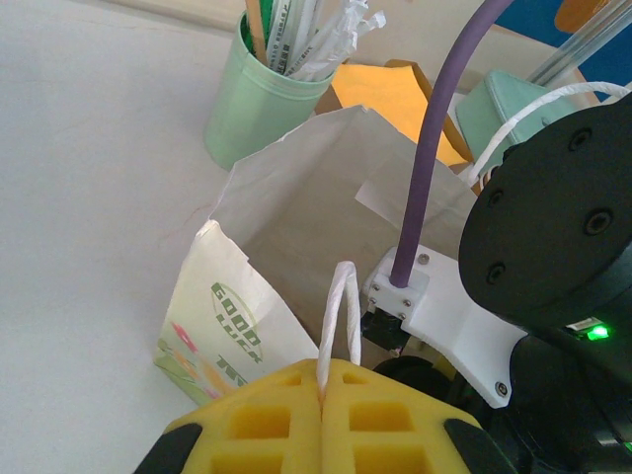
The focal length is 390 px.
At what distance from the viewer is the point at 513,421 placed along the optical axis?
6.41 inches

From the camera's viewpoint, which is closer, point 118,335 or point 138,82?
point 118,335

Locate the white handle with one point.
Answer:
(338,316)

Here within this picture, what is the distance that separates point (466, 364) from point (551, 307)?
0.286ft

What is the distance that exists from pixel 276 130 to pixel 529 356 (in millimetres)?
320

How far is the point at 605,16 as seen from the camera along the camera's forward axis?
28.88 inches

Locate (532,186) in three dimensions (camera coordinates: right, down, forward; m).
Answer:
(0.058, -0.013, 0.103)

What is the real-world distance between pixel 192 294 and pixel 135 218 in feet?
0.862

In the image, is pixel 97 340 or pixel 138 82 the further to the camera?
pixel 138 82

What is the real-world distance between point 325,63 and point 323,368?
0.306m

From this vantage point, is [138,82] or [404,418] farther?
[138,82]

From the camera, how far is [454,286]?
0.180 meters

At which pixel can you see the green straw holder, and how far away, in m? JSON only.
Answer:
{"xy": [259, 107], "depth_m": 0.377}

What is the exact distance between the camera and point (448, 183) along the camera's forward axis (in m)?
0.228

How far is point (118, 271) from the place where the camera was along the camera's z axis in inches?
14.17

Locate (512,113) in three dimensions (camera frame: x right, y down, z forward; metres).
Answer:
(0.334, -0.211, 0.659)

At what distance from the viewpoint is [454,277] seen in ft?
0.599

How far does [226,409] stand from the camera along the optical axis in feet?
0.224

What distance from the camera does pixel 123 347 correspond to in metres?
0.334
